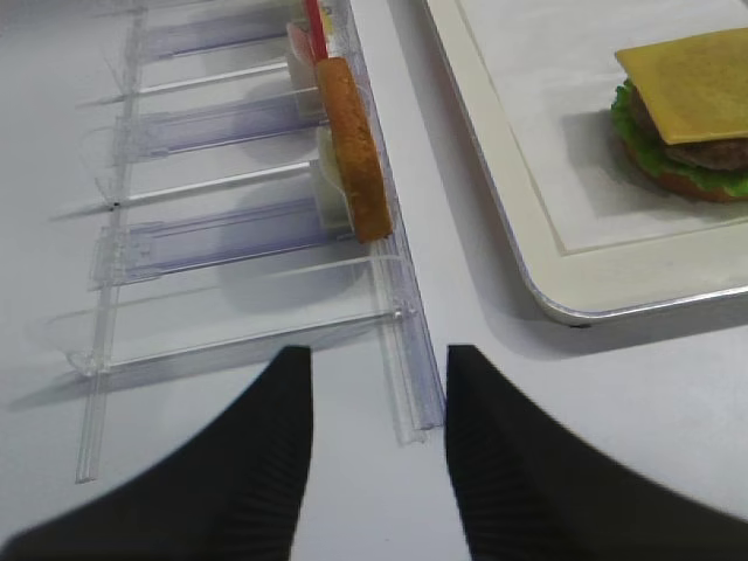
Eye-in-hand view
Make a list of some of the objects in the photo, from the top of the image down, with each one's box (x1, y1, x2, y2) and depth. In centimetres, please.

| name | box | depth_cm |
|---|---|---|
| white paper sheet | [460, 0, 748, 252] | 40.5 |
| white tray | [425, 0, 748, 325] | 31.0 |
| burger with cheese | [612, 29, 748, 202] | 31.0 |
| bread slice | [317, 57, 393, 243] | 26.3 |
| bread slice | [624, 141, 748, 203] | 32.6 |

